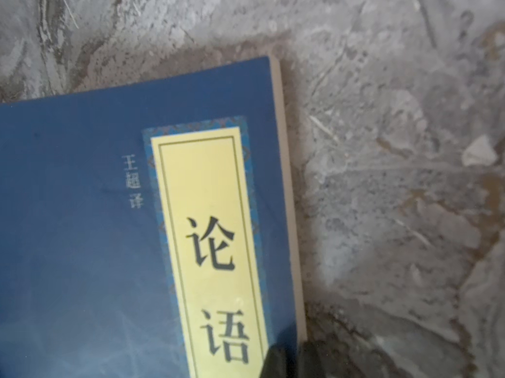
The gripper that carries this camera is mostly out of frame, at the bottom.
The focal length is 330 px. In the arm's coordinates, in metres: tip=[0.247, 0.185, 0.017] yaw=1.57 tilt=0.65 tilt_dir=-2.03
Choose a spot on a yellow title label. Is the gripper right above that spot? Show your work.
Yellow title label: at (199, 160)
Spot straight below the gripper: (311, 348)
Error right in the image ≈ -0.025 m
Error up in the image ≈ 0.055 m
Image right, in the arm's axes = (cos(yaw), sin(yaw)) = (cos(1.57), sin(1.57)) = (0.001, 1.000)
Image up, in the arm's axes = (-sin(yaw), cos(yaw)) = (-1.000, 0.001)
Move = error right · image right + error up · image up = -0.025 · (0.001, 1.000) + 0.055 · (-1.000, 0.001) = (-0.055, -0.025) m
Goal = tip + move = (0.247, 0.185) + (-0.055, -0.025) = (0.192, 0.160) m
Length of the move = √((-0.055)² + (-0.025)²) = 0.060 m
Lined up (within 0.02 m)? 0.060 ≥ 0.02, so no
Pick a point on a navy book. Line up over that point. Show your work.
Navy book: at (108, 214)
Spot straight below the gripper: (311, 348)
Error right in the image ≈ -0.057 m
Error up in the image ≈ 0.037 m
Image right, in the arm's axes = (cos(yaw), sin(yaw)) = (cos(1.57), sin(1.57)) = (0.001, 1.000)
Image up, in the arm's axes = (-sin(yaw), cos(yaw)) = (-1.000, 0.001)
Move = error right · image right + error up · image up = -0.057 · (0.001, 1.000) + 0.037 · (-1.000, 0.001) = (-0.037, -0.057) m
Goal = tip + move = (0.247, 0.185) + (-0.037, -0.057) = (0.210, 0.128) m
Length of the move = √((-0.037)² + (-0.057)²) = 0.068 m
Lined up to begin with (within 0.02 m)? 0.068 ≥ 0.02, so no
